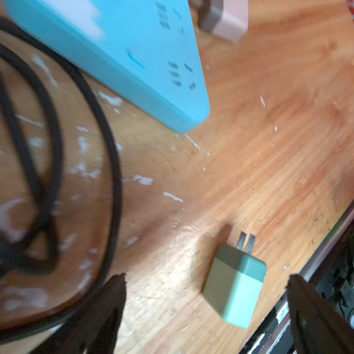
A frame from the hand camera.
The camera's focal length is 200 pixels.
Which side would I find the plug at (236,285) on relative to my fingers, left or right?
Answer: Right
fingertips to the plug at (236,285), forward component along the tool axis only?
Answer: 3.3 centimeters
